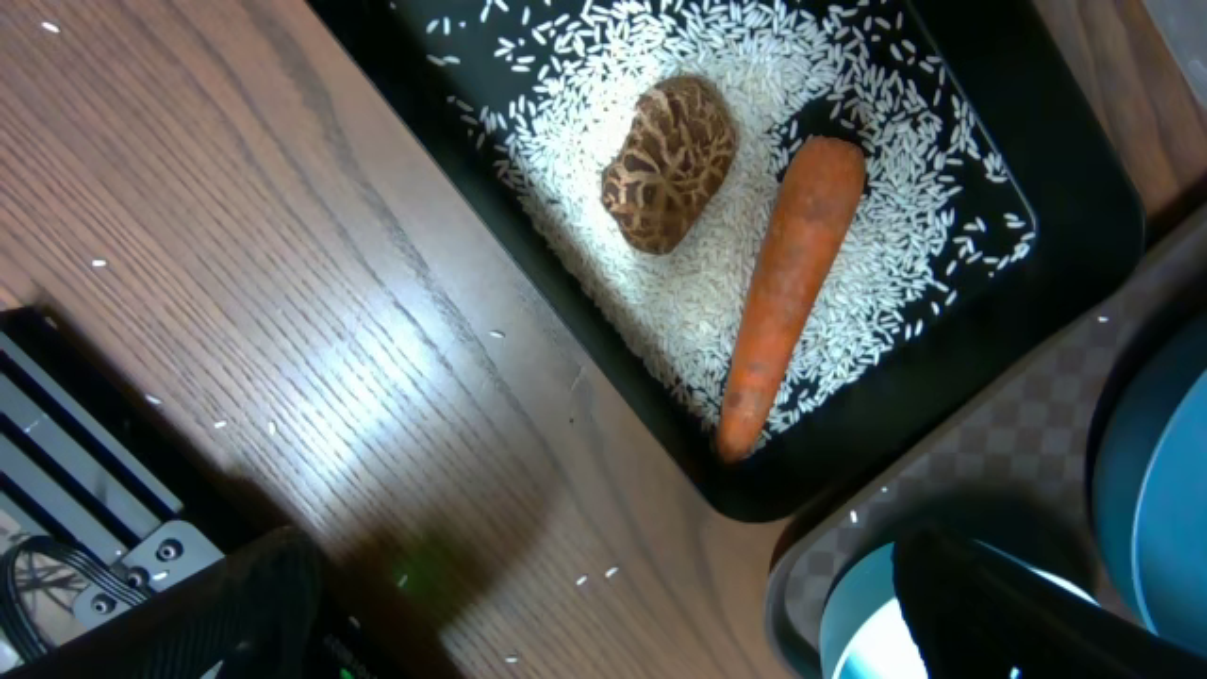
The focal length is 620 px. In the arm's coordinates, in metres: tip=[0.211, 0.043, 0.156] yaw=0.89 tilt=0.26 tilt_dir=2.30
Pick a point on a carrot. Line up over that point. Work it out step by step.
Carrot: at (823, 180)
Where the gripper would land: (589, 344)
Error right in the picture ≈ 0.083 m
Error up in the picture ≈ 0.066 m
Picture right, in the arm's axes = (cos(yaw), sin(yaw)) = (cos(0.89), sin(0.89)) = (0.629, 0.777)
Picture up, in the arm's axes = (-sin(yaw), cos(yaw)) = (-0.777, 0.629)
Move = error right × picture right + error up × picture up = 0.083 × (0.629, 0.777) + 0.066 × (-0.777, 0.629) = (0.001, 0.106) m
Target = tip + move = (0.211, 0.043) + (0.001, 0.106) = (0.212, 0.149) m
Distance to move = √(0.001² + 0.106²) = 0.106 m
Lined up to begin with (within 0.02 m)? 0.106 ≥ 0.02, so no
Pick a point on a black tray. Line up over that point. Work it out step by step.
Black tray: at (823, 459)
Where the gripper would land: (589, 344)
Error right in the picture ≈ 0.099 m
Error up in the picture ≈ -0.048 m
Picture right, in the arm's axes = (cos(yaw), sin(yaw)) = (cos(0.89), sin(0.89)) = (0.629, 0.777)
Picture up, in the arm's axes = (-sin(yaw), cos(yaw)) = (-0.777, 0.629)
Move = error right × picture right + error up × picture up = 0.099 × (0.629, 0.777) + (-0.048) × (-0.777, 0.629) = (0.100, 0.047) m
Target = tip + move = (0.211, 0.043) + (0.100, 0.047) = (0.311, 0.090) m
Distance to move = √(0.100² + 0.047²) = 0.110 m
Lined up to begin with (within 0.02 m)? 0.110 ≥ 0.02, so no
